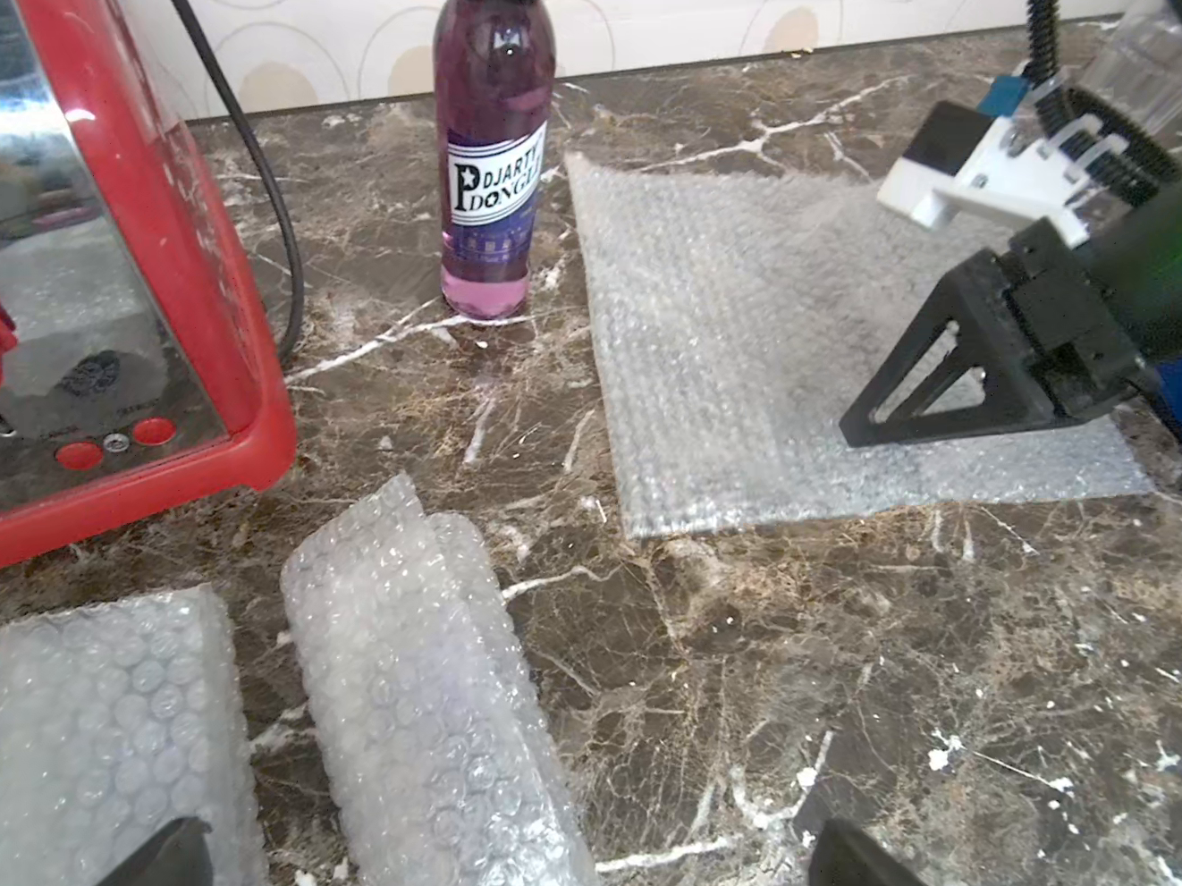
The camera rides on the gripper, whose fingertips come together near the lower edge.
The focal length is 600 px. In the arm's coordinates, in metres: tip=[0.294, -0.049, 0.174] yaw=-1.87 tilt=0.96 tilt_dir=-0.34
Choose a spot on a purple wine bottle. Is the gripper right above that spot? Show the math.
Purple wine bottle: at (496, 29)
Where the gripper would land: (490, 852)
Gap right in the image ≈ -0.004 m
Gap up in the image ≈ 0.267 m
Image right, in the arm's axes = (cos(yaw), sin(yaw)) = (cos(-1.87), sin(-1.87)) = (-0.295, -0.956)
Image up, in the arm's axes = (-sin(yaw), cos(yaw)) = (0.956, -0.295)
Move = gap right * image right + gap up * image up = -0.004 * (-0.295, -0.956) + 0.267 * (0.956, -0.295) = (0.256, -0.075) m
Goal = tip + move = (0.294, -0.049) + (0.256, -0.075) = (0.550, -0.124) m
Distance to move = sqrt(0.256^2 + (-0.075)^2) = 0.267 m
Lined up (within 0.02 m)? 0.267 >= 0.02, so no
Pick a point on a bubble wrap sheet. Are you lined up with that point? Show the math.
Bubble wrap sheet: at (759, 282)
Where the gripper would land: (490, 852)
Gap right in the image ≈ 0.171 m
Gap up in the image ≈ 0.303 m
Image right, in the arm's axes = (cos(yaw), sin(yaw)) = (cos(-1.87), sin(-1.87)) = (-0.295, -0.956)
Image up, in the arm's axes = (-sin(yaw), cos(yaw)) = (0.956, -0.295)
Move = gap right * image right + gap up * image up = 0.171 * (-0.295, -0.956) + 0.303 * (0.956, -0.295) = (0.239, -0.253) m
Goal = tip + move = (0.294, -0.049) + (0.239, -0.253) = (0.533, -0.302) m
Distance to move = sqrt(0.239^2 + (-0.253)^2) = 0.348 m
Lined up (within 0.02 m)? 0.348 >= 0.02, so no
